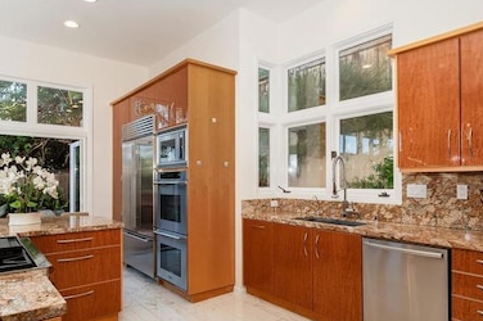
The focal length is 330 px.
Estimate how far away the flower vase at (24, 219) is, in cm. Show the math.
Edge pixels: (8, 220), (41, 218)
True span ≈ 25.7 cm
Apparent span = √((41 - 8)² + (220 - 218)²) = 33 px
Depth = focal length · true span / apparent span = 330 · 25.7 / 33 = 257.0 cm
